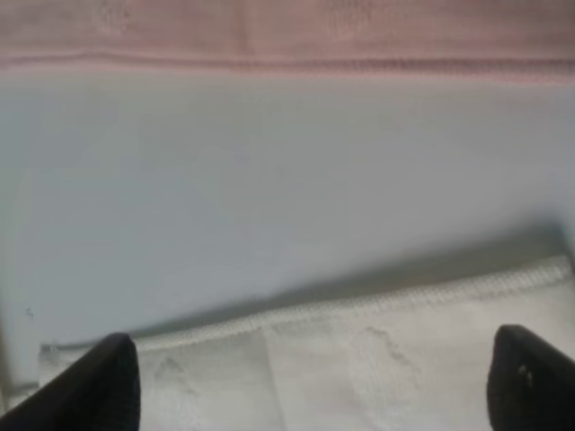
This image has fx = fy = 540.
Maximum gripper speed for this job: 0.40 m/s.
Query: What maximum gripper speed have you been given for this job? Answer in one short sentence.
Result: The maximum gripper speed is 0.40 m/s.
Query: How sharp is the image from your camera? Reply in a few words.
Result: Soft and somewhat blurry.
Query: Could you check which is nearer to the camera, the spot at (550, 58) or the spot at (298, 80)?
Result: the spot at (550, 58)
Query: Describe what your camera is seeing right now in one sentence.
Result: A pink cloth runs along the top of a plain pale grey surface, and an off-white cloth with a stitched edge lies at the bottom, between two dark gripper fingertips.
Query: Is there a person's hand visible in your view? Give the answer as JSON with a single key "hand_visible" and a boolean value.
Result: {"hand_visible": false}
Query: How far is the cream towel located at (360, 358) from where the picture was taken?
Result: about 210 mm
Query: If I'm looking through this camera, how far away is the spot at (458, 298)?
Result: about 196 mm
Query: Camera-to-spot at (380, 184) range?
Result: about 200 mm
